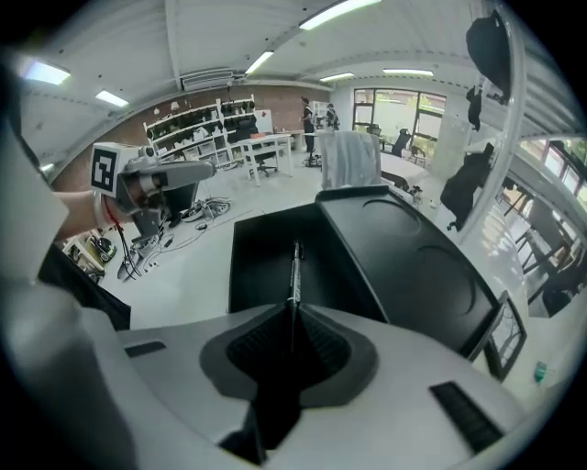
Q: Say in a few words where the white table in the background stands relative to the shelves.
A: Next to the shelves
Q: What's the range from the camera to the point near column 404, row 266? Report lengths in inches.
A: 4.6
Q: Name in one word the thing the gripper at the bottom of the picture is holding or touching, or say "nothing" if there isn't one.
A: Pen
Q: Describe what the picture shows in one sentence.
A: A wide-angle view from a gripper shows a black open container in a bright white workshop, with another gripper held at the left and shelves, tables and people in the background.
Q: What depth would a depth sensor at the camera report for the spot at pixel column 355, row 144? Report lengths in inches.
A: 30.6
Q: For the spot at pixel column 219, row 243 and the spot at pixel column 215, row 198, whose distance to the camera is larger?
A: spot at pixel column 215, row 198
